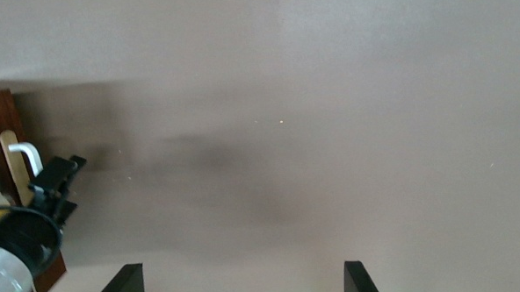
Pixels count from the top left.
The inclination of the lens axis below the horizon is 73°.
